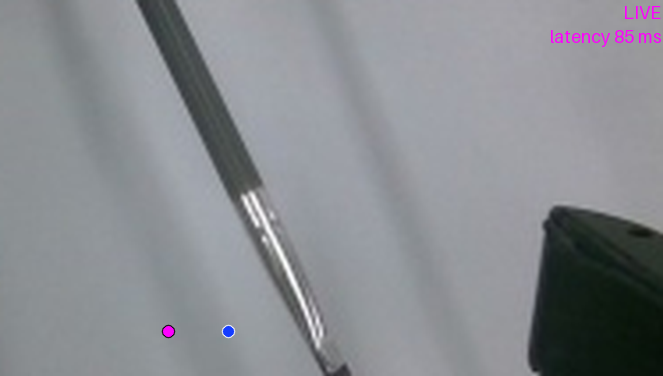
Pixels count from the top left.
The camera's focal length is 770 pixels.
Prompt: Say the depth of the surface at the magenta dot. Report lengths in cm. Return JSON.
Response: {"result_cm": 17.4}

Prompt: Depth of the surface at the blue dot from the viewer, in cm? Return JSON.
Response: {"result_cm": 17.5}

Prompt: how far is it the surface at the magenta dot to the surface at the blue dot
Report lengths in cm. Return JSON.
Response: {"result_cm": 1.4}

